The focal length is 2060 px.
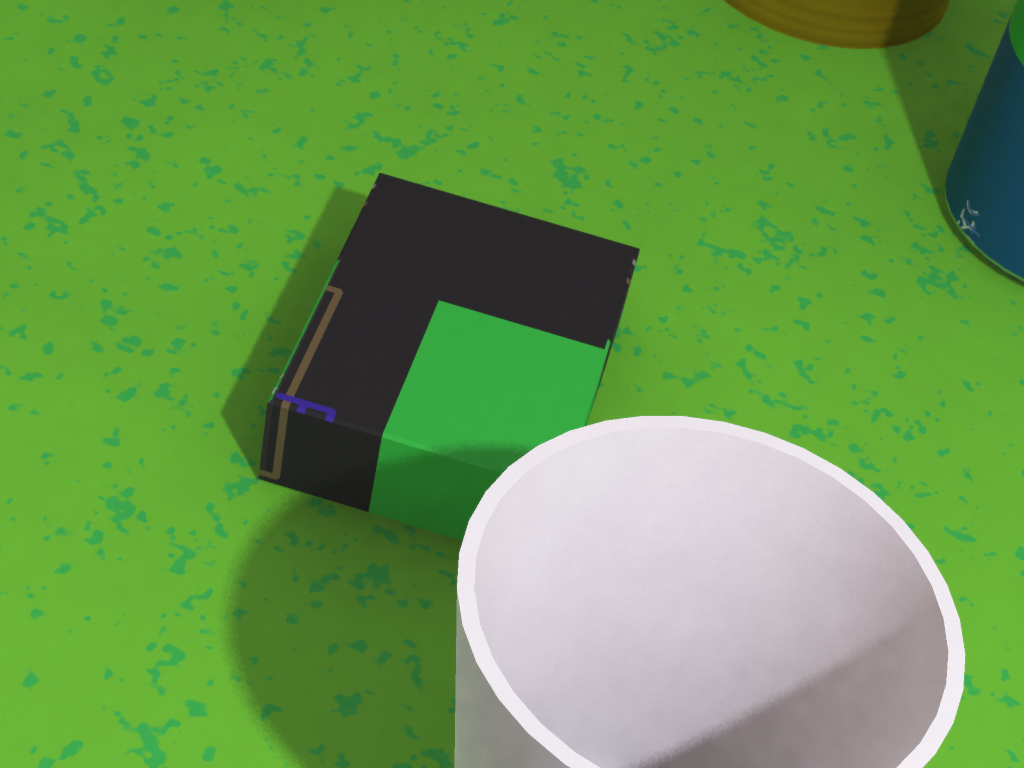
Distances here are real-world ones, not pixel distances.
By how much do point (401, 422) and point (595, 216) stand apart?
0.13m

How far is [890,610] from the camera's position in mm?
378

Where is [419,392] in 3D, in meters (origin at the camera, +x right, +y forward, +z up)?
(-0.021, 0.477, -0.002)

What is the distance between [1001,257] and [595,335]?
0.14 meters

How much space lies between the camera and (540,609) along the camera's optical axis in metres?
0.40

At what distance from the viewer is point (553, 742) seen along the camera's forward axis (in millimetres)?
329

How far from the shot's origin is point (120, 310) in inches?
20.43

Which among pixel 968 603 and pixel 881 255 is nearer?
pixel 968 603

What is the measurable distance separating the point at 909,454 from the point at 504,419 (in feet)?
0.39

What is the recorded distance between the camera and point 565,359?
0.49m

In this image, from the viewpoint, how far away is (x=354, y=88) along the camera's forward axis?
0.60 metres

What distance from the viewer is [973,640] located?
19.24 inches

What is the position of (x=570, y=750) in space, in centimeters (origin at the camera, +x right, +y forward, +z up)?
(0.9, 32.9, -5.9)

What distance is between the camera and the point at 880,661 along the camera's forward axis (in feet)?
1.25

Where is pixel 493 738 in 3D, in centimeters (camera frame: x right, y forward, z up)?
(-0.3, 34.4, -5.9)

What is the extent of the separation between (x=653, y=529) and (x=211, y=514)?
125 mm

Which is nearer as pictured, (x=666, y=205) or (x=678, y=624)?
(x=678, y=624)

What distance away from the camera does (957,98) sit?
646 mm

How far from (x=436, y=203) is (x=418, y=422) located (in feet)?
0.26

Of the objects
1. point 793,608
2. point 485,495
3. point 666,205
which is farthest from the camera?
point 666,205

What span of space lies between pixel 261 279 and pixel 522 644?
0.553ft

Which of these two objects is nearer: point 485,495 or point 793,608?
point 485,495

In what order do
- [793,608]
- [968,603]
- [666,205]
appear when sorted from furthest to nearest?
1. [666,205]
2. [968,603]
3. [793,608]
